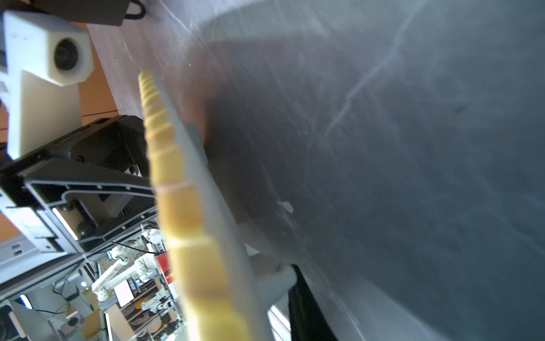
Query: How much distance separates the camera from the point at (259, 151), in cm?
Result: Approximately 12.3cm
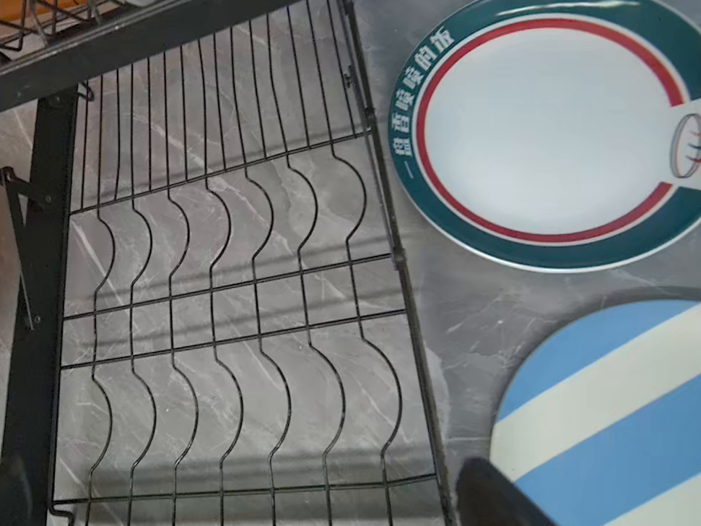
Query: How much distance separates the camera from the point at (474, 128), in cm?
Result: Approximately 37.3cm
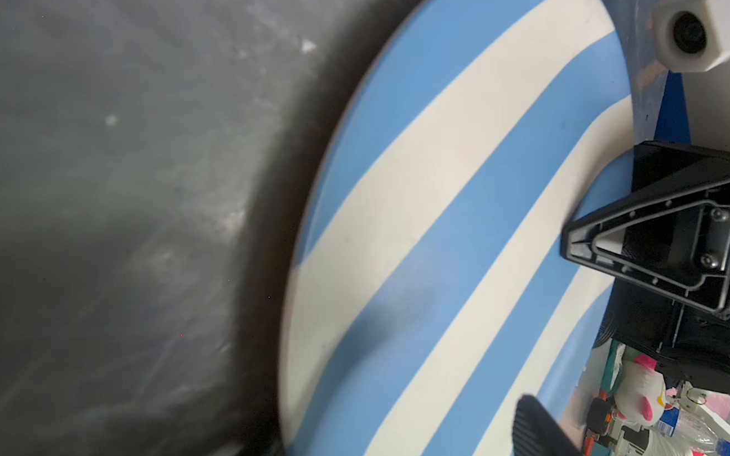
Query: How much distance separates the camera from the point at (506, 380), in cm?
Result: Approximately 16.4cm
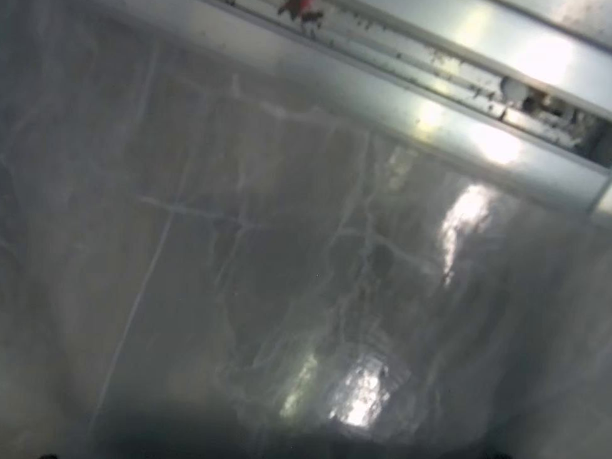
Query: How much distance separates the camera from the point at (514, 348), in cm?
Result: Approximately 8.9cm
